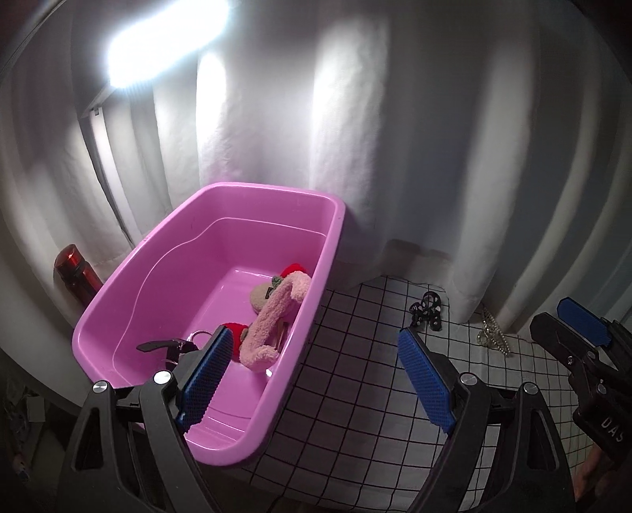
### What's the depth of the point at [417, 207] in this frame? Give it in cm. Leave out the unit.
38.2

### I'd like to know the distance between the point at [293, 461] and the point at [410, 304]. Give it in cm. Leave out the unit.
34.1

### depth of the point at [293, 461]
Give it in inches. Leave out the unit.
9.5

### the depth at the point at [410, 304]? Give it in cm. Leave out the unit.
43.4

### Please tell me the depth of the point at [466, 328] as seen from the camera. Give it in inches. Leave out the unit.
15.3

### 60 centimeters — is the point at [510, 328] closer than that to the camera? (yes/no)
yes

